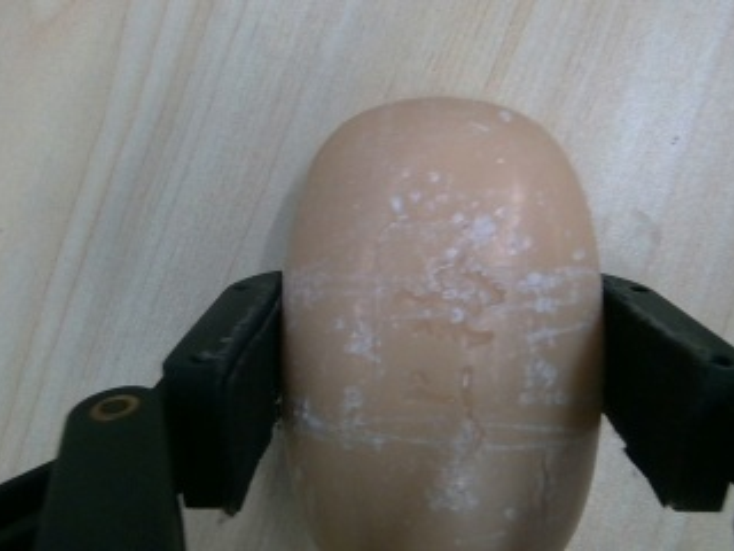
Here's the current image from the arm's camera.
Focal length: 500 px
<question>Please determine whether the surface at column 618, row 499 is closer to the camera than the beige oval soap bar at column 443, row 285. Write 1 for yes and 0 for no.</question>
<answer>0</answer>
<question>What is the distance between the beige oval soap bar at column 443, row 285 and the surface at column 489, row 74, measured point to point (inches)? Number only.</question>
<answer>2.4</answer>
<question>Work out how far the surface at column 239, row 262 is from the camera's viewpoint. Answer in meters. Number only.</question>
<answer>0.109</answer>
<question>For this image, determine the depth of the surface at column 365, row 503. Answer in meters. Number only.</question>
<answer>0.073</answer>
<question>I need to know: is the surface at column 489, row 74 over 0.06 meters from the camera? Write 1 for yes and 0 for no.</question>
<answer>1</answer>
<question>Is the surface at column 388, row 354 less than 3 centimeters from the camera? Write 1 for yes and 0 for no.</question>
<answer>0</answer>
